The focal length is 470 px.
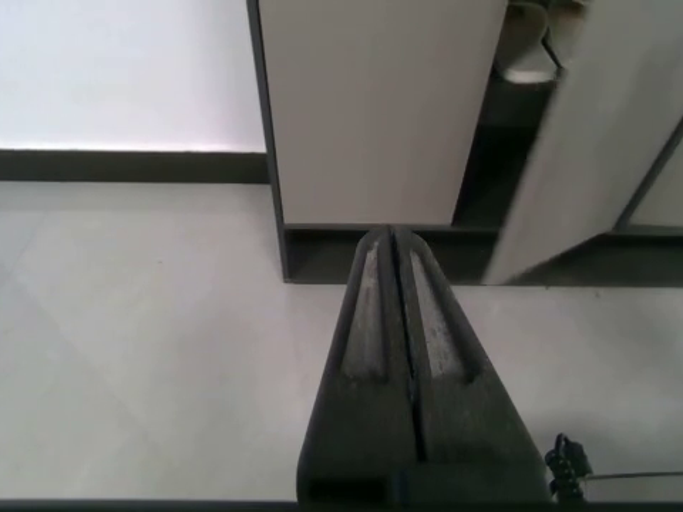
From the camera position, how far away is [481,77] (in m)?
0.381

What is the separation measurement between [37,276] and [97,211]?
0.122m

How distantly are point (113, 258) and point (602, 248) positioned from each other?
2.127 ft

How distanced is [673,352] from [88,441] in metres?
0.642

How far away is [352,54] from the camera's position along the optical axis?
1.192 ft

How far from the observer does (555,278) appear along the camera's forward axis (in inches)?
23.45

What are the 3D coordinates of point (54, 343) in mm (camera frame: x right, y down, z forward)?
(-314, 96, 516)

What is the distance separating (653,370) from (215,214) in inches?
22.91

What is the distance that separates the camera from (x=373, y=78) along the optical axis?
37.9 cm

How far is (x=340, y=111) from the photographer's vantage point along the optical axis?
39.9cm

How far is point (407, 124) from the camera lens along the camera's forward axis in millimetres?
411

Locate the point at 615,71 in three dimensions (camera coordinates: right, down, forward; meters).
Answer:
(0.219, -0.148, 0.366)

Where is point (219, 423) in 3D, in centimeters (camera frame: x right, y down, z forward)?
(-12.0, 16.5, 46.1)

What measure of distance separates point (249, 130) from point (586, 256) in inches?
19.20

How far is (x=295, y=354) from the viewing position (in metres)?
0.515

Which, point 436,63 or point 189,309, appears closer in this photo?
point 436,63

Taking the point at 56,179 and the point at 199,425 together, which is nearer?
the point at 199,425

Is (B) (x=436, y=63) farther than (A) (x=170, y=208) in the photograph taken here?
No

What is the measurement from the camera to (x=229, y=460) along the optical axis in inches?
17.27

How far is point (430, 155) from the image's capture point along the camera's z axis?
437 mm

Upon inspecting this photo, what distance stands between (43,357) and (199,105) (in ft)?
1.151
